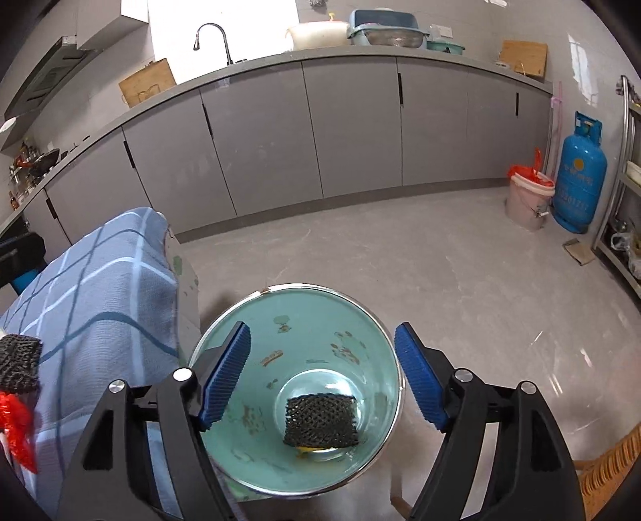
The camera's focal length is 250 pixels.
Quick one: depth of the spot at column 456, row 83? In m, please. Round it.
approx. 0.82 m
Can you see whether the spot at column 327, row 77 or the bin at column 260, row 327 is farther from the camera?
the spot at column 327, row 77
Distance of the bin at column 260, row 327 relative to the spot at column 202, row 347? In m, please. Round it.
approx. 0.08 m
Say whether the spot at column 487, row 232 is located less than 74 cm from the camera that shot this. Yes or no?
no
